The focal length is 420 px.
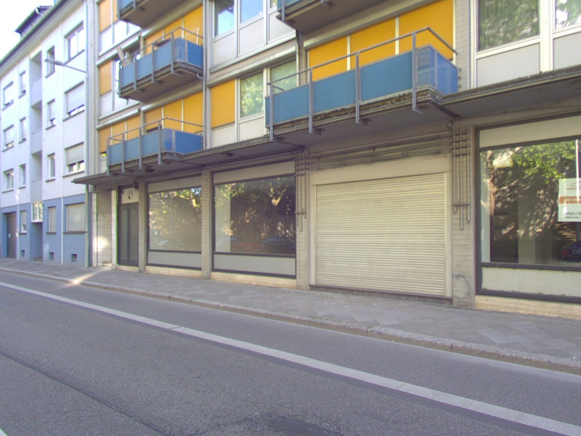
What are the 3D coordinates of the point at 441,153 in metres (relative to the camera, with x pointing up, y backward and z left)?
(1.25, -8.33, -3.01)

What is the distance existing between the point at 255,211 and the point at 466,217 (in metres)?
13.2

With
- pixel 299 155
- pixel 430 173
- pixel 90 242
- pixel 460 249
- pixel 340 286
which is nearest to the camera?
pixel 460 249

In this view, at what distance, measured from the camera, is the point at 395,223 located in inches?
352

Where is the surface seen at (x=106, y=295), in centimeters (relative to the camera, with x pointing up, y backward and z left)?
(-208, -1147, 510)

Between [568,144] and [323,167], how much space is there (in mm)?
5021

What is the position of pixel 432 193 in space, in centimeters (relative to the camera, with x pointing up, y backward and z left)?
(48, -846, -289)

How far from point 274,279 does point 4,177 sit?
2617 centimetres

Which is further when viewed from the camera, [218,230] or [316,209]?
[218,230]

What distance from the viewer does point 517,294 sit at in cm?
735

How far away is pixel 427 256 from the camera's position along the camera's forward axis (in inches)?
334

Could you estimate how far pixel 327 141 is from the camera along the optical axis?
392 inches

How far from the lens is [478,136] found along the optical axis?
7.81 meters

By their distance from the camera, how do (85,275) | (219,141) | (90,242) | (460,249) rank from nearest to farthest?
(460,249), (219,141), (85,275), (90,242)

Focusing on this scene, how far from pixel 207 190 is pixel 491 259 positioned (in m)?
8.42

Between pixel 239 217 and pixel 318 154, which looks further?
pixel 239 217

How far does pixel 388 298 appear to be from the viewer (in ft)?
29.5

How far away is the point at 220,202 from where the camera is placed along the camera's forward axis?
1339 centimetres

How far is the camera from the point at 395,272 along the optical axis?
29.3ft

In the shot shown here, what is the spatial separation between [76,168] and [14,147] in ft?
26.8

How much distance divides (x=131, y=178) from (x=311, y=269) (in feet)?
29.9

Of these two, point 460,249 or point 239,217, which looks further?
point 239,217

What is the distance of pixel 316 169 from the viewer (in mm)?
10421
